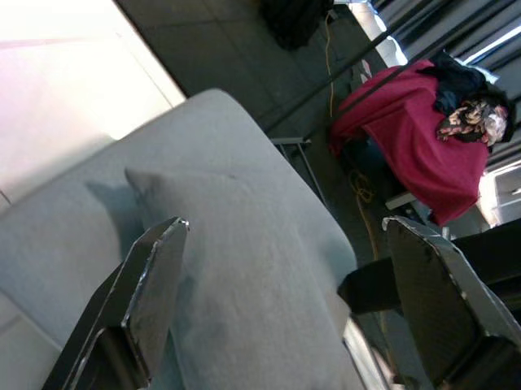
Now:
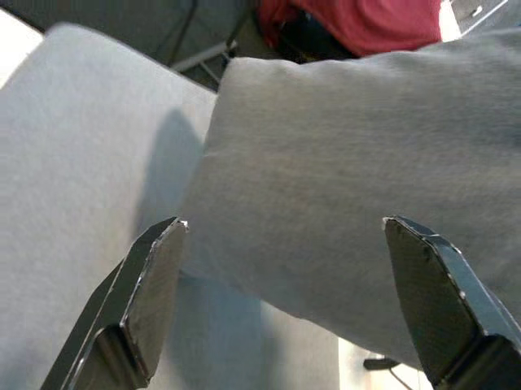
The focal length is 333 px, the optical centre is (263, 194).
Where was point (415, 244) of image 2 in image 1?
on the gripper
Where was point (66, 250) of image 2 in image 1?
hidden
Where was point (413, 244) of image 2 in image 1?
on the gripper
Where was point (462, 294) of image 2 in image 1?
on the gripper
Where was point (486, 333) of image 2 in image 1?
on the gripper
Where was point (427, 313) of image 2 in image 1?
on the gripper
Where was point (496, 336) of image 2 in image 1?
on the gripper
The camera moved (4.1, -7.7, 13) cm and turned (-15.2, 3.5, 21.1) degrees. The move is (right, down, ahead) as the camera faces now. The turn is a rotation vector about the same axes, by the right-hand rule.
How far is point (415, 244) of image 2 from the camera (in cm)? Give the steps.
Match in image 1: it moves with the camera, so can't triangulate
Estimated depth ≈ 9.3 cm
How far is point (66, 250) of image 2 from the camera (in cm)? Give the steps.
Match in image 1: hidden, so can't triangulate
Estimated depth ≈ 31.2 cm
